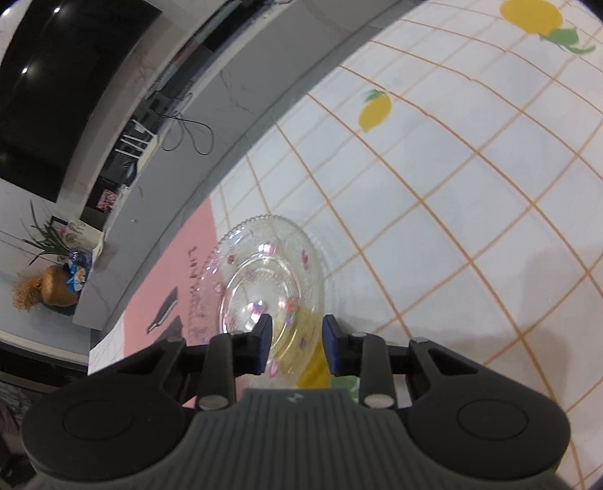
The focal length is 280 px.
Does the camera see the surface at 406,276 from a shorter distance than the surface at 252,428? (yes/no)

no

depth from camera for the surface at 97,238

about 58.9 in

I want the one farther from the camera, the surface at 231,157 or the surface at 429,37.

the surface at 231,157

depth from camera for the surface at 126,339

about 15.6 in

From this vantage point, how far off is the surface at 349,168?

about 7.9 in

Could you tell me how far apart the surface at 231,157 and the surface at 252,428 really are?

about 50.9 in

